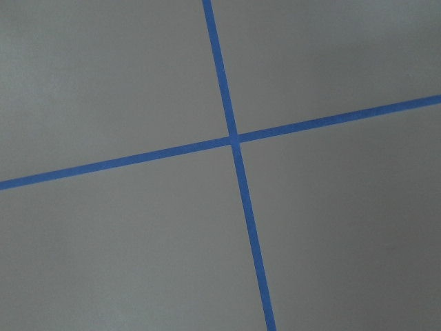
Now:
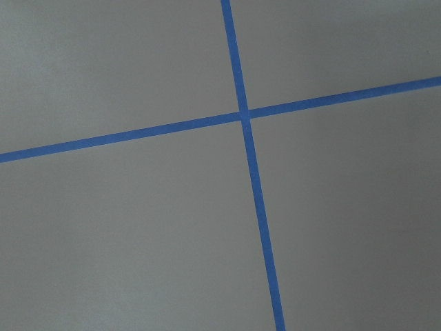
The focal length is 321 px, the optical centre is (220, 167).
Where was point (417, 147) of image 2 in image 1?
[401, 167]
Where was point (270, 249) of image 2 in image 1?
[262, 269]
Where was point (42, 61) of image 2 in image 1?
[39, 92]
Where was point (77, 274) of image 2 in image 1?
[75, 298]
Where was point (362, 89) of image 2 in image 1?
[346, 112]
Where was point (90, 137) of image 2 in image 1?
[86, 164]
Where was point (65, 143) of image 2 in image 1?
[62, 171]
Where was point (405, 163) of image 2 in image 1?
[390, 182]
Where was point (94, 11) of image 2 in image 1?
[88, 44]
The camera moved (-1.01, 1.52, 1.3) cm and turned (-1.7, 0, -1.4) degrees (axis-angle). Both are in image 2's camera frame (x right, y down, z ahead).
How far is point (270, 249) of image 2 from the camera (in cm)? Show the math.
Match in image 1: (262, 269)
Lens distortion: small
Without the rotation = (262, 269) rotated by (1.7, 0, 1.4) degrees = (259, 260)
Shift in x = 259 - 270 = -11 px
Pixels from centre = 259 - 220 = 39 px
Depth = (focal length · move right - pixels from centre · move ahead) / shift = (321 · (-1.01) - 39 · 1.3) / (-11) = (-324.21 - 50.7) / (-11) = -374.91 / (-11) = 34.1 cm
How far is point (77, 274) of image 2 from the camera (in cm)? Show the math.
Match in image 1: (75, 298)
Lens distortion: small
Without the rotation = (75, 298) rotated by (1.7, 0, 1.4) degrees = (74, 283)
Shift in y = 283 - 274 = 9 px, too small to triangulate
Depth by eye ≈ 35.9 cm
